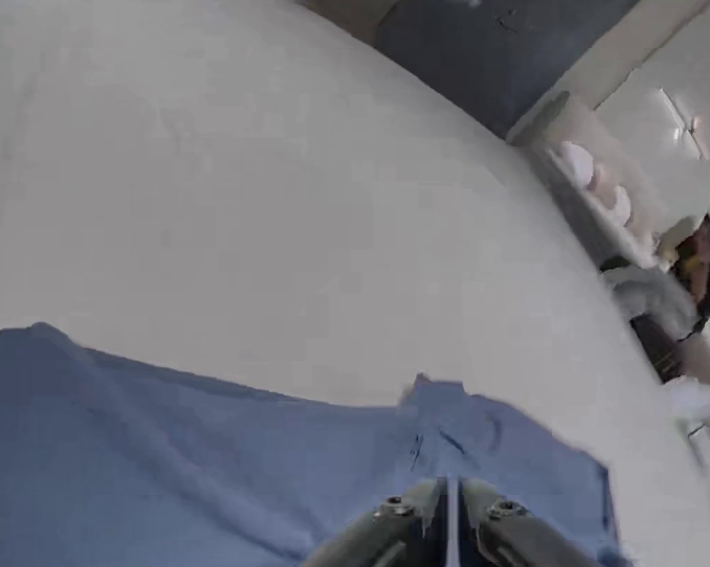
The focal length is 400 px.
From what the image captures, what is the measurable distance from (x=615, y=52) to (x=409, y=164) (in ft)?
9.906

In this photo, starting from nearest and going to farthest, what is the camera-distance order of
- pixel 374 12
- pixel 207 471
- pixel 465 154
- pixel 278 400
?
pixel 207 471 < pixel 278 400 < pixel 465 154 < pixel 374 12

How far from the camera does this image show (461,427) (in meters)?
0.267

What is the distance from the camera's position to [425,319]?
0.342m

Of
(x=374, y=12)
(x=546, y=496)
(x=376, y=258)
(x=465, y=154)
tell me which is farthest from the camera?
(x=374, y=12)

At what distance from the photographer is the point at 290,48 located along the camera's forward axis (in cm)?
64.7

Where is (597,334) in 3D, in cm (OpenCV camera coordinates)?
(41.0, 8.4, 58.6)

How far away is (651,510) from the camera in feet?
1.097

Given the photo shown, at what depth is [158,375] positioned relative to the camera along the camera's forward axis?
184mm

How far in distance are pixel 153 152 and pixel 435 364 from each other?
0.285 metres

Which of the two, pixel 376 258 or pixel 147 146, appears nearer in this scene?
pixel 147 146

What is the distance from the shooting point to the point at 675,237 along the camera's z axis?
3.372 metres

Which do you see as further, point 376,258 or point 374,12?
point 374,12

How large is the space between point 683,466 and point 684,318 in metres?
1.232

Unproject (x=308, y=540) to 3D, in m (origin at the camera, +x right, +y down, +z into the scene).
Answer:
(-0.028, 0.116, 0.160)

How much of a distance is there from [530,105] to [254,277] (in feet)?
10.327

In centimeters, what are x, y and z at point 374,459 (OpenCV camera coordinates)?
(0.7, 9.9, 21.2)

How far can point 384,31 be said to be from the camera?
7.758 ft

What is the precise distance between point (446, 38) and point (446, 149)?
2.214 meters

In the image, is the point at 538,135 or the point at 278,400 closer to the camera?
the point at 278,400

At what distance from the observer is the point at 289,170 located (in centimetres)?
38.1

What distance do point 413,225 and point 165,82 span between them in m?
0.319

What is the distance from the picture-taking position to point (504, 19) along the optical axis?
226.1 centimetres
